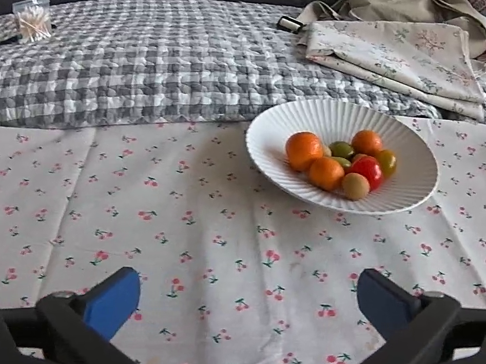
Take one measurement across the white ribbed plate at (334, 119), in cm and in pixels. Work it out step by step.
Physical size ≈ 21.5 cm
Opposite edges: (247, 130), (437, 181)
Size in the image = √((437 - 247)² + (181 - 130)²) = 197 px
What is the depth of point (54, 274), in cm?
30.0
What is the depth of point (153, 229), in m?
0.35
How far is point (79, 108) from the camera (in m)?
0.47
